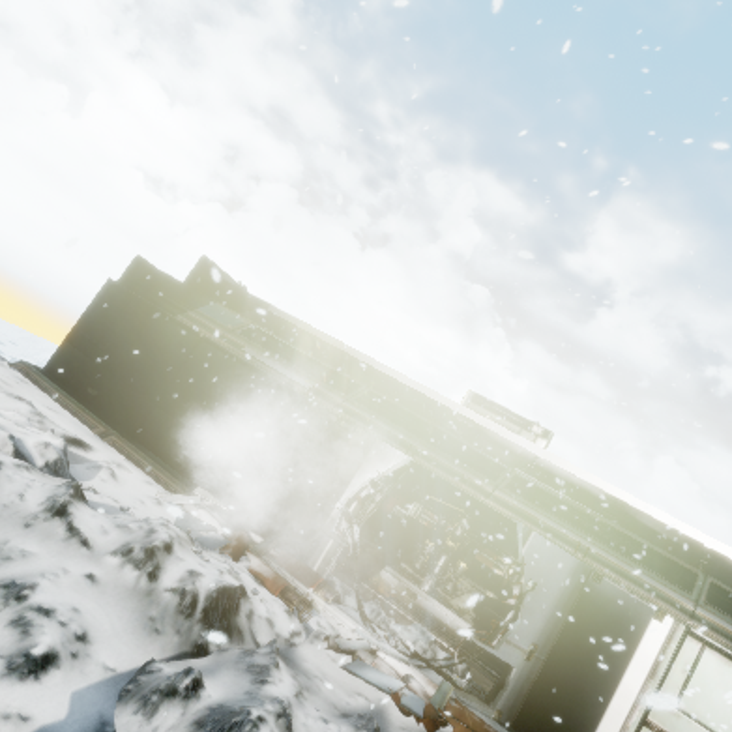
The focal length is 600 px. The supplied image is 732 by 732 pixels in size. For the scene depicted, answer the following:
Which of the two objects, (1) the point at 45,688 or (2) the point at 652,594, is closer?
(1) the point at 45,688

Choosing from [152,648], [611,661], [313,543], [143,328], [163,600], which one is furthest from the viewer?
[143,328]

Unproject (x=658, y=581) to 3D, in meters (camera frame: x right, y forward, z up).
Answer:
(4.74, 9.44, -3.50)

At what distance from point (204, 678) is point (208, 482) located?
6149mm

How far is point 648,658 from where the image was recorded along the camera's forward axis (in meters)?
8.73

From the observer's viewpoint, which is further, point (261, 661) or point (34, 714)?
point (261, 661)

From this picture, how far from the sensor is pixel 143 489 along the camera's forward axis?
36.1 ft

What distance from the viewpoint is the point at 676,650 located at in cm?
864

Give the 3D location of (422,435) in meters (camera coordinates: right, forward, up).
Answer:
(1.65, 17.01, -2.02)

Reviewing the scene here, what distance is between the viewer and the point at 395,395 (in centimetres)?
1406

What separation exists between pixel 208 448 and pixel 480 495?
5652mm

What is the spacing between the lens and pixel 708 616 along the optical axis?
8969mm

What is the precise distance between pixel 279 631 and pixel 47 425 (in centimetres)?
576

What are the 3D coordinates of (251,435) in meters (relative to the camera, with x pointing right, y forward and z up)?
(-2.28, 12.31, -1.44)

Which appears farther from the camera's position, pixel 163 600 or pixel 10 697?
pixel 163 600

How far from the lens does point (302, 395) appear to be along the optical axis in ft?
40.1

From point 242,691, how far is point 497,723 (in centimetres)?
454

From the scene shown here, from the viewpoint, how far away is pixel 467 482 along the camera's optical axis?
10885 millimetres

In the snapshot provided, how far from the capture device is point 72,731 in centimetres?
544

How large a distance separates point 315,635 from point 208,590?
2.29 meters

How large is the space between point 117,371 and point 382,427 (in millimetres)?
6573

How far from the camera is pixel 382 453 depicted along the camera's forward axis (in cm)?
1069

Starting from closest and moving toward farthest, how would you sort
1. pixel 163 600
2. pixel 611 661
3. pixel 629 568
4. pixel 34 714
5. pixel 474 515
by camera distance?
pixel 34 714
pixel 163 600
pixel 611 661
pixel 629 568
pixel 474 515
